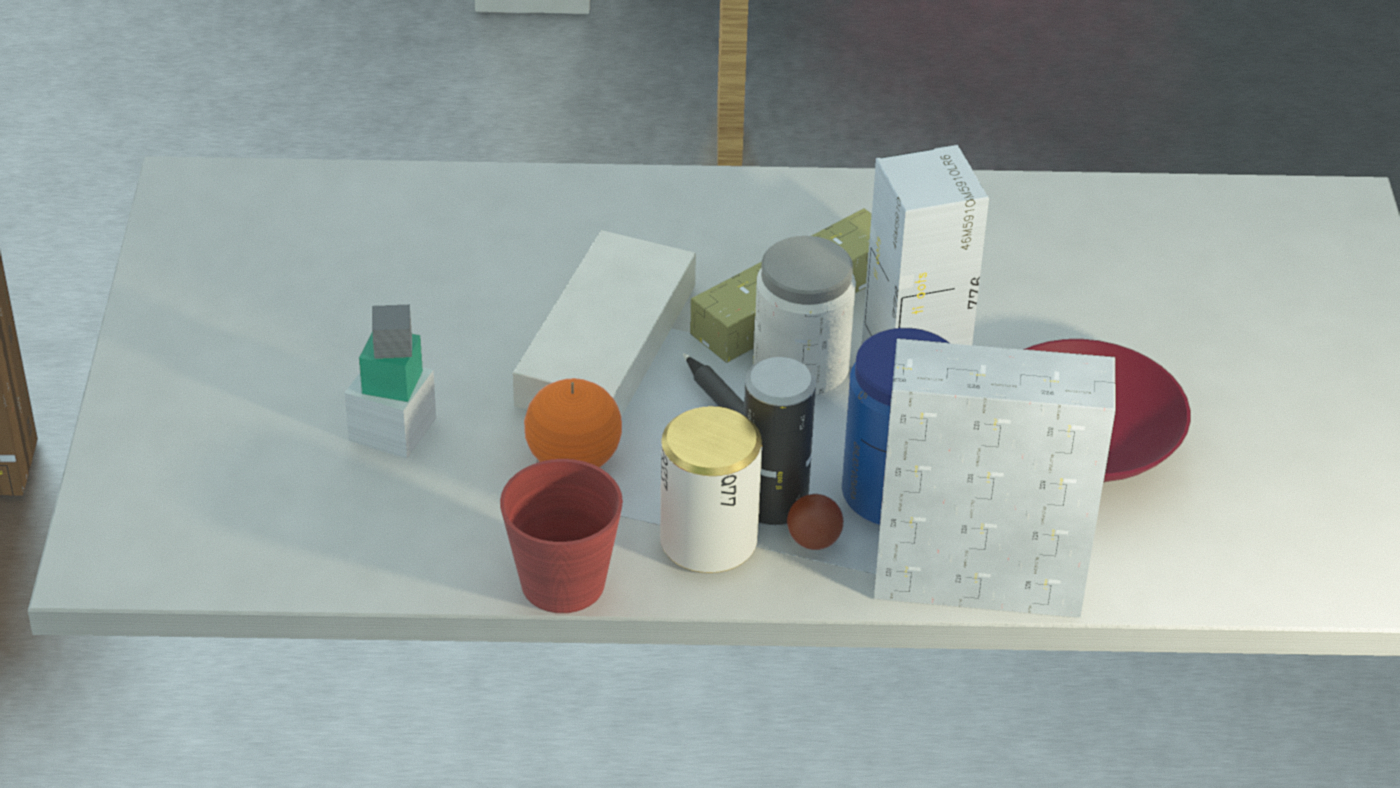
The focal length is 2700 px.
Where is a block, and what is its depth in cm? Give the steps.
Pixel: (392, 331)
Edges: (390, 305), (393, 357)
Size in the image = sqrt((393 - 390)^2 + (357 - 305)^2) = 52 px
True size ≈ 4.1 cm
Depth = focal length * true size / size in the image = 2700 * 4.1 / 52 = 212.9 cm
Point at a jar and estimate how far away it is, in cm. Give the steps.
Pixel: (806, 307)
Edges: (756, 311), (852, 318)
Size in the image = sqrt((852 - 756)^2 + (318 - 311)^2) = 96 px
True size ≈ 7.7 cm
Depth = focal length * true size / size in the image = 2700 * 7.7 / 96 = 216.6 cm
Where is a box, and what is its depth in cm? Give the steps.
Pixel: (925, 245)
Edges: (870, 240), (982, 249)
Size in the image = sqrt((982 - 870)^2 + (249 - 240)^2) = 112 px
True size ≈ 9.1 cm
Depth = focal length * true size / size in the image = 2700 * 9.1 / 112 = 219.4 cm
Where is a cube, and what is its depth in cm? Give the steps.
Pixel: (391, 417)
Edges: (347, 419), (435, 411)
Size in the image = sqrt((435 - 347)^2 + (419 - 411)^2) = 88 px
True size ≈ 7.0 cm
Depth = focal length * true size / size in the image = 2700 * 7.0 / 88 = 214.8 cm
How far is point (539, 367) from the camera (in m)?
2.158
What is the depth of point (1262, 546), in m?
2.078
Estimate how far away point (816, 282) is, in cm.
212.5
